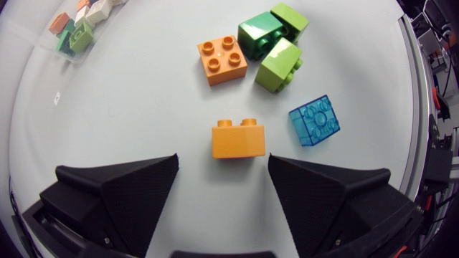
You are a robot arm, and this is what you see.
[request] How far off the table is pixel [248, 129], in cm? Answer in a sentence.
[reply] Its height is 3.1 centimetres.
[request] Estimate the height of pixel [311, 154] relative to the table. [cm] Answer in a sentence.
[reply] Its height is 0.0 centimetres.
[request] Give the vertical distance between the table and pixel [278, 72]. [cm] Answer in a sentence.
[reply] It's 3.1 centimetres up.
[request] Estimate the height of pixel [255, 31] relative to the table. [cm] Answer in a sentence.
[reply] Its height is 3.1 centimetres.
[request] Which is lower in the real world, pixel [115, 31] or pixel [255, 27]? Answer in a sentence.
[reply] Pixel [115, 31] is lower.
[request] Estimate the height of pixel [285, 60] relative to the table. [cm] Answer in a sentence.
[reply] Its height is 3.1 centimetres.
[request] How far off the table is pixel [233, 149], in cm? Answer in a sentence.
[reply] Its height is 3.1 centimetres.
